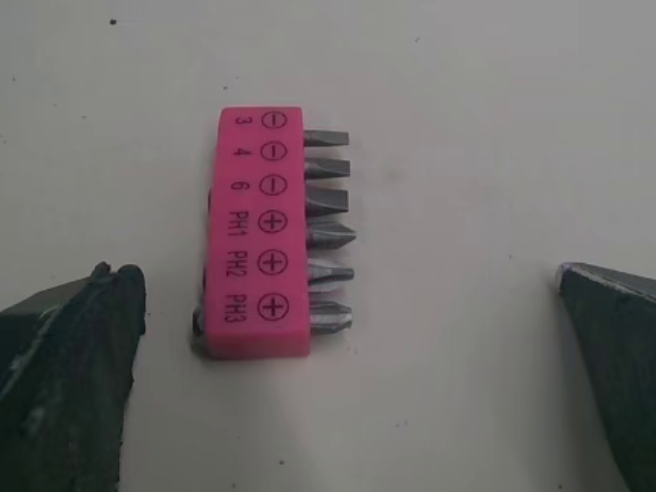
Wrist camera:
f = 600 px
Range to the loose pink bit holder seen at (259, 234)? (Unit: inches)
3.8 in.
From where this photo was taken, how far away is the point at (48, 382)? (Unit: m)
0.063 m.
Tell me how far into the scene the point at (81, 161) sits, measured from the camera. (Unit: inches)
4.4 in.
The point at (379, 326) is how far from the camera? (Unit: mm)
95 mm.
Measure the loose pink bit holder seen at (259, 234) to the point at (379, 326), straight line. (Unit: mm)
24 mm.
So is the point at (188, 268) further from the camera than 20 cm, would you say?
No.
